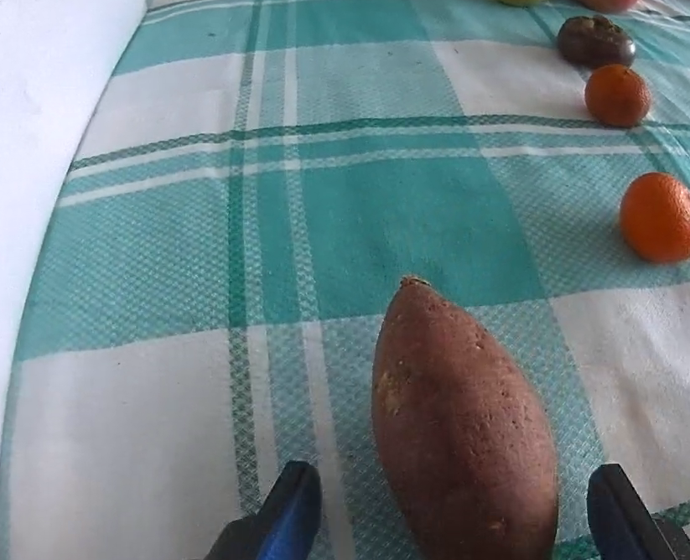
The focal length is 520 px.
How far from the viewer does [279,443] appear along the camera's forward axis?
132mm

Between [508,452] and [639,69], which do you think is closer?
[508,452]

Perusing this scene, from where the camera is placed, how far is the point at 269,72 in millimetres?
243

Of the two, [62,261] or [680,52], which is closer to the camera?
[62,261]

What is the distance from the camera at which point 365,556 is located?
114mm

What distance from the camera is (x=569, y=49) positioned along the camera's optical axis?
0.816 feet

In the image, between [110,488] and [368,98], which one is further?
[368,98]

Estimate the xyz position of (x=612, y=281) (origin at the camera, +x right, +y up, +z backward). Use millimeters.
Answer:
(91, 1, -161)

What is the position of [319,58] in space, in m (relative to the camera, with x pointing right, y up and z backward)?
(-0.017, 0.114, -0.251)

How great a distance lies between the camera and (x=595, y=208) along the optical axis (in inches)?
7.16

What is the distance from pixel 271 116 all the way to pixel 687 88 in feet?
0.801

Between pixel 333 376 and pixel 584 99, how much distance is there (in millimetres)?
193

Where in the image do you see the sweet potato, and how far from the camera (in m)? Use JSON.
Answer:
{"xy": [466, 471], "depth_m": 0.093}

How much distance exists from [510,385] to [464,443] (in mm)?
18

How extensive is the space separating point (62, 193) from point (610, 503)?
0.732 ft

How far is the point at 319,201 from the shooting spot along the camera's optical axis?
18.5cm

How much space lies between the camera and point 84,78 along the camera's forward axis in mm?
218

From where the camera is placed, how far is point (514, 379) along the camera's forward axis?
107mm
